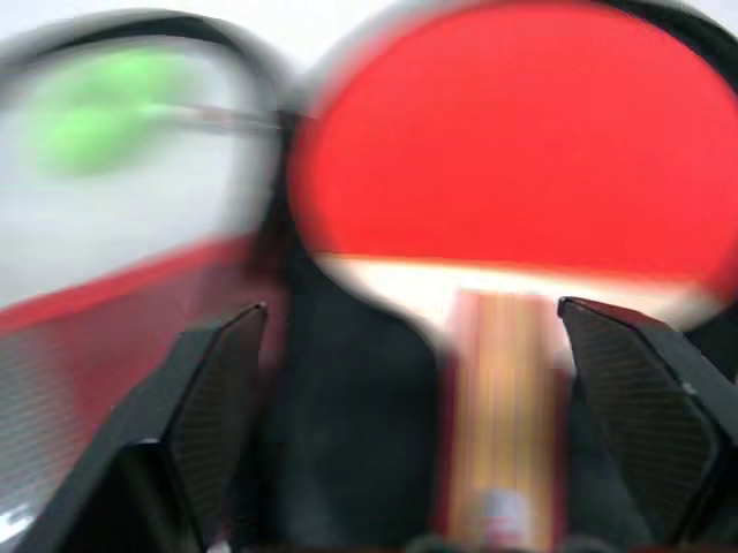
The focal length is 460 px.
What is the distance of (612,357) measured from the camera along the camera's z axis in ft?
0.270

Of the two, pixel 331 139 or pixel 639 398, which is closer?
pixel 639 398

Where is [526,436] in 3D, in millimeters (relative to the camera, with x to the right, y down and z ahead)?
(46, 46, 127)

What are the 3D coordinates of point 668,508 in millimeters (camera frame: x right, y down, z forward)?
(46, 35, 67)

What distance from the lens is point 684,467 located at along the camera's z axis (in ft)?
0.210

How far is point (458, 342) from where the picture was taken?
149mm

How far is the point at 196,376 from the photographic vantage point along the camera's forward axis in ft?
0.223

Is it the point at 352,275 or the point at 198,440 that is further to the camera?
the point at 352,275

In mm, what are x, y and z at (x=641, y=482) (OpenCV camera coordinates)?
(46, 34, 73)

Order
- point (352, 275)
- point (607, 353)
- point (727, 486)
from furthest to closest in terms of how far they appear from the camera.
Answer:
point (352, 275) > point (607, 353) > point (727, 486)

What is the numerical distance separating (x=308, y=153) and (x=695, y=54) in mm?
181

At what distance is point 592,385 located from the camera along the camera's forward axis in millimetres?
91

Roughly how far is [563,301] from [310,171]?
125 millimetres

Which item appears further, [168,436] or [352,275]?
[352,275]

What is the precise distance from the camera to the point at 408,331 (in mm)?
153

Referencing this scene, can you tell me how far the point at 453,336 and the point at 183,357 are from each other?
0.098 meters

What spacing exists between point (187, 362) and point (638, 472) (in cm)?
7.6

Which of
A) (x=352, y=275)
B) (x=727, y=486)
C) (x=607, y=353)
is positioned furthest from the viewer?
(x=352, y=275)

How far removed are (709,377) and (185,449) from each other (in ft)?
0.253

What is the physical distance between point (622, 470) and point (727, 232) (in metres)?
0.128

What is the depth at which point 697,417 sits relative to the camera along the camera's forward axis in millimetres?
61

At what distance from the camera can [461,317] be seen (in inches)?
6.00

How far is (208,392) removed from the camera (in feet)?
0.231
